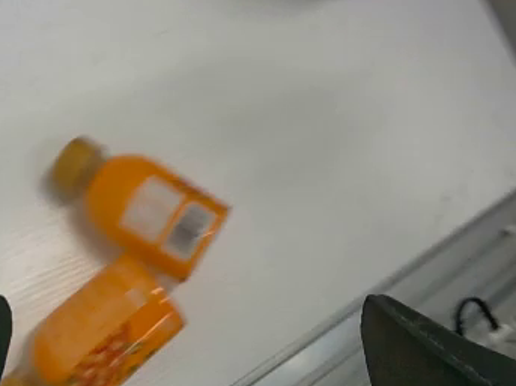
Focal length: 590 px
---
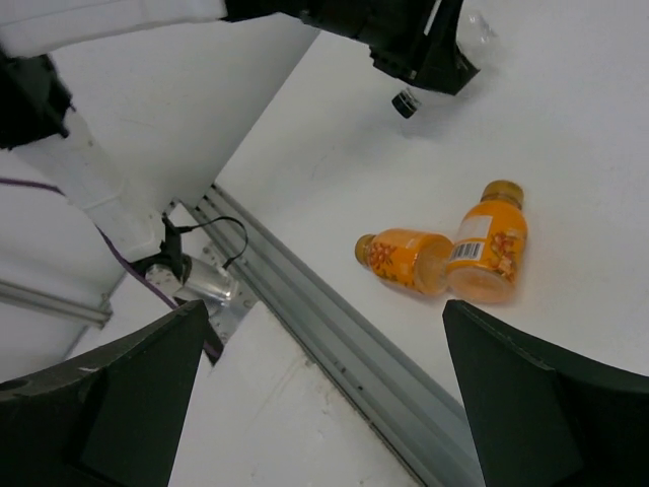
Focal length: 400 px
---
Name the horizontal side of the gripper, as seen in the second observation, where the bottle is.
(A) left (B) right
(B)

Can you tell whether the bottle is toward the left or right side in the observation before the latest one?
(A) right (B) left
(B)

